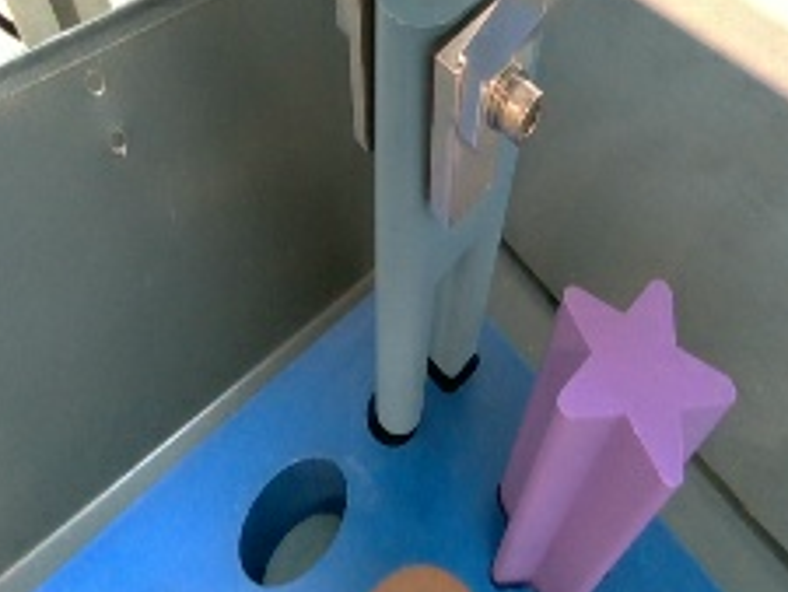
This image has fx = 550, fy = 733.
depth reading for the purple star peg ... 127 mm.
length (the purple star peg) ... 101 mm.
